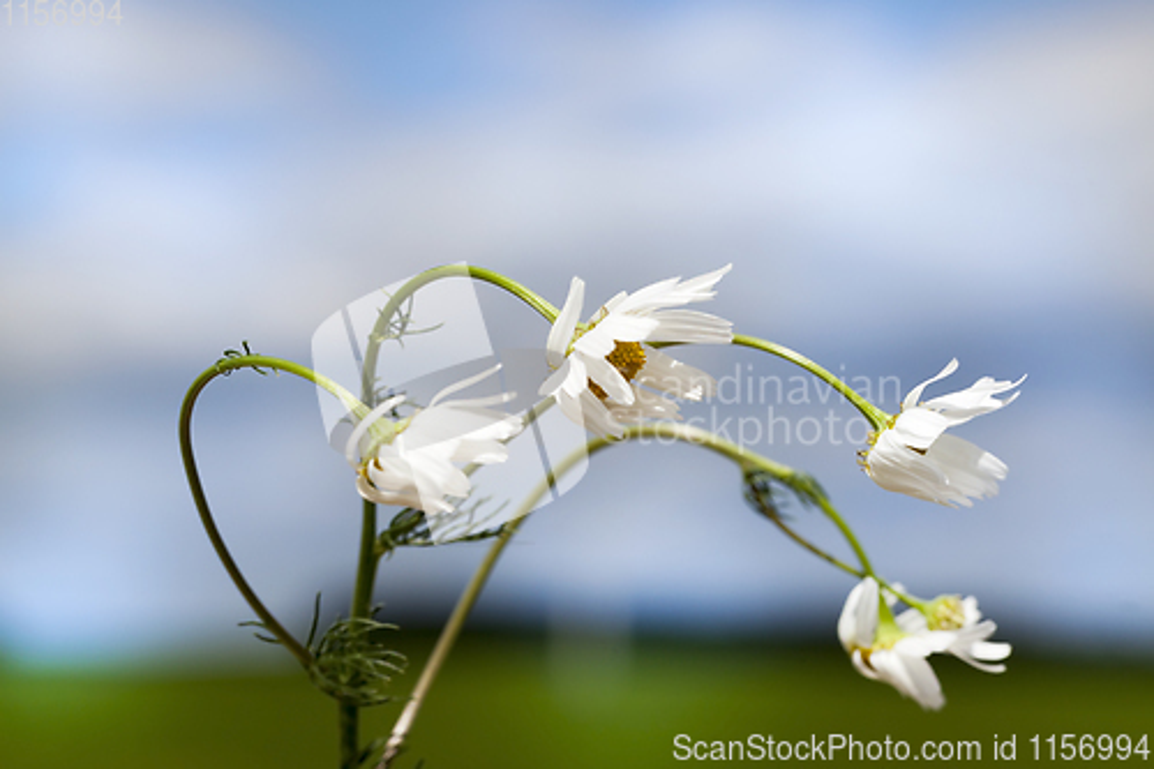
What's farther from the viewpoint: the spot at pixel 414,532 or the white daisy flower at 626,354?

That's the spot at pixel 414,532.

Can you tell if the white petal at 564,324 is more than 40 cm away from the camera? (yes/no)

no

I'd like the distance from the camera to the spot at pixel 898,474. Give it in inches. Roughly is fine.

It's roughly 7 in from the lens.

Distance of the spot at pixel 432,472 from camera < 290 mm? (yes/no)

yes

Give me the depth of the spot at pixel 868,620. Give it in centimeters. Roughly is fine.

Depth: 23 cm.

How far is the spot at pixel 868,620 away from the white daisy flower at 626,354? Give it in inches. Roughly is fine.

Roughly 4 in.

